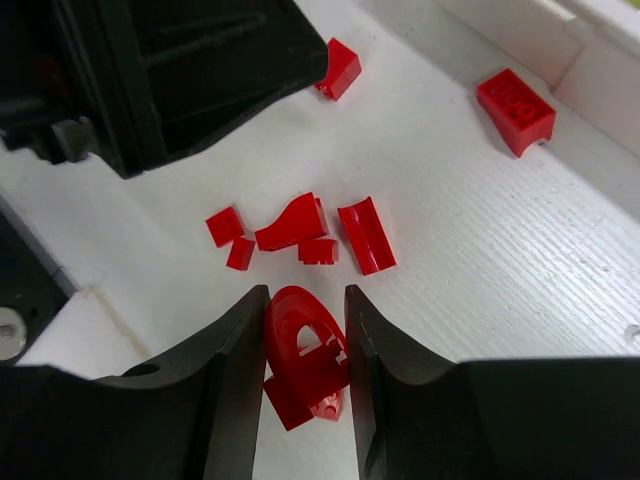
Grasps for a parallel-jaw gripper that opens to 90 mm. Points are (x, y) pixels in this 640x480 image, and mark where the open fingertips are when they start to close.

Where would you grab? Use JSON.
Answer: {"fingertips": [[290, 183], [322, 287]]}

